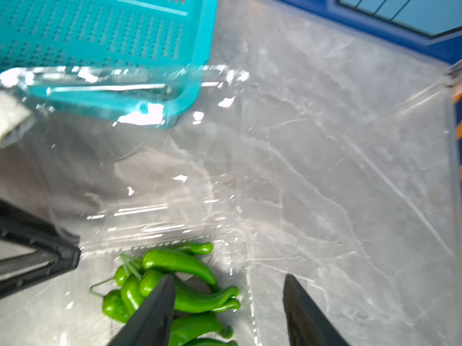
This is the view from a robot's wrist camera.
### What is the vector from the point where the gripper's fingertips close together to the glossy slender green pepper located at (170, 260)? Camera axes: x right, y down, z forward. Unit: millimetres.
-60, 34, 110

